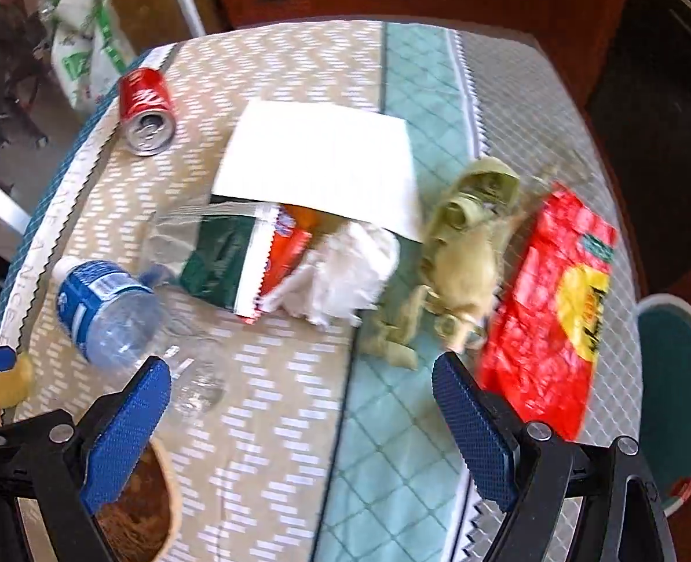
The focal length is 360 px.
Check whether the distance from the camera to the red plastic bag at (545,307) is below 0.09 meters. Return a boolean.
False
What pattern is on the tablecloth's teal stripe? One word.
Diamonds
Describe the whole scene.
A patterned tablecloth covers a table scattered with litter, including a can, a plastic bottle, crumpled tissue, food wrappers and wilted, peel-like scraps. Two gripper fingers with blue pads reach in from the bottom. A green bin stands at the right, and a white and green bag is in the background at the upper left.
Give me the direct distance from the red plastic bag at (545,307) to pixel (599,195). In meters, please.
0.132
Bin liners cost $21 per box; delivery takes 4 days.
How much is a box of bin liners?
A box of bin liners costs $21.
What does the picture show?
It shows a robot gripper over a cloth-covered table strewn with rubbish.
